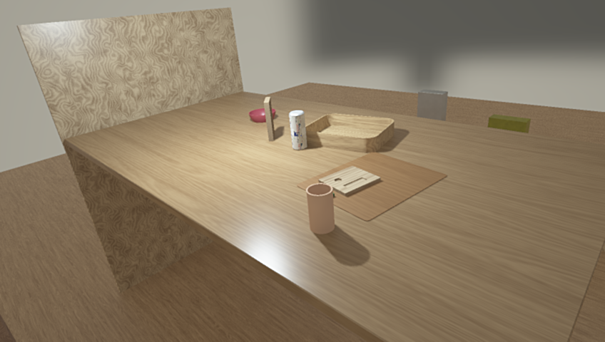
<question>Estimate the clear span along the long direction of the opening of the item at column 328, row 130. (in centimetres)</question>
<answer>28.8 centimeters</answer>
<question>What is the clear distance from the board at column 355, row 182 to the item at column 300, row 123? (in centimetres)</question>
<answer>24.8 centimeters</answer>
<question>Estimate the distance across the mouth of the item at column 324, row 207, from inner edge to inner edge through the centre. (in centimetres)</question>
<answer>5.3 centimeters</answer>
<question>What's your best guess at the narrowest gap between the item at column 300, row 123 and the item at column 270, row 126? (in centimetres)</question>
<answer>11.4 centimeters</answer>
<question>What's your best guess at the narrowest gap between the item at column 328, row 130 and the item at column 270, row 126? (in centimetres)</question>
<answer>12.2 centimeters</answer>
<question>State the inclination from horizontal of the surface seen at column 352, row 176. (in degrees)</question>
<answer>1 deg</answer>
